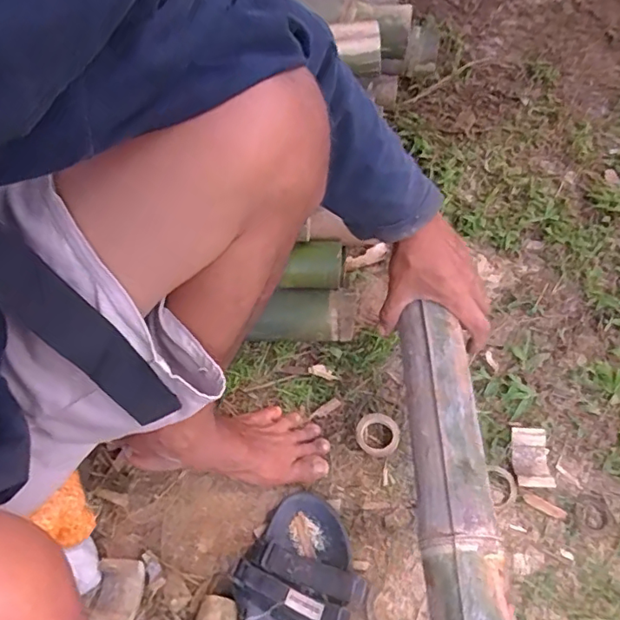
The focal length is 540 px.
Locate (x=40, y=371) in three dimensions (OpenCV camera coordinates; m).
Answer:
(-0.196, 0.045, 0.394)

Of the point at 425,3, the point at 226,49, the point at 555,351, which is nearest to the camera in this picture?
the point at 226,49

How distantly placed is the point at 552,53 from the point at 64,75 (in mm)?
1130

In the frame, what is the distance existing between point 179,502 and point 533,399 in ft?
1.562

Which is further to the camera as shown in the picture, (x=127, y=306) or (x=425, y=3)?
(x=425, y=3)

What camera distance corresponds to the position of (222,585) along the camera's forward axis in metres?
0.608

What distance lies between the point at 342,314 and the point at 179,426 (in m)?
0.272

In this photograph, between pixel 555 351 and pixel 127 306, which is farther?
pixel 555 351

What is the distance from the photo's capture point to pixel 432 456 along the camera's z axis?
1.593 feet

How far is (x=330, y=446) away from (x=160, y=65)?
1.777 ft

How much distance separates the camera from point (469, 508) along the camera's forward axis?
1.458 feet

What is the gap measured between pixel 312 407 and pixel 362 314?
16.5cm

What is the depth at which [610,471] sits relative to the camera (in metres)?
0.665

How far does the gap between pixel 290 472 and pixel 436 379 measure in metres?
0.256

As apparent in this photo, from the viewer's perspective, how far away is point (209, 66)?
274 mm

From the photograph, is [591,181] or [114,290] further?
[591,181]

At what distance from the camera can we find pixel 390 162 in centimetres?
49.2

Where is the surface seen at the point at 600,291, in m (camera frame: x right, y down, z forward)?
(0.422, -0.027, 0.787)

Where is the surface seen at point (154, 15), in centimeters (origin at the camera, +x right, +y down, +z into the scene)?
(-7.2, -13.6, 25.1)

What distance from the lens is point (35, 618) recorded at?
160 mm

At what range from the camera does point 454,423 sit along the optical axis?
0.496 m

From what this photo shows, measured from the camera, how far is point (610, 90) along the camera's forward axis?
0.991 metres

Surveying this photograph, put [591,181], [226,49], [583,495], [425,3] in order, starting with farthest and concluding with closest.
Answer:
[425,3] → [591,181] → [583,495] → [226,49]
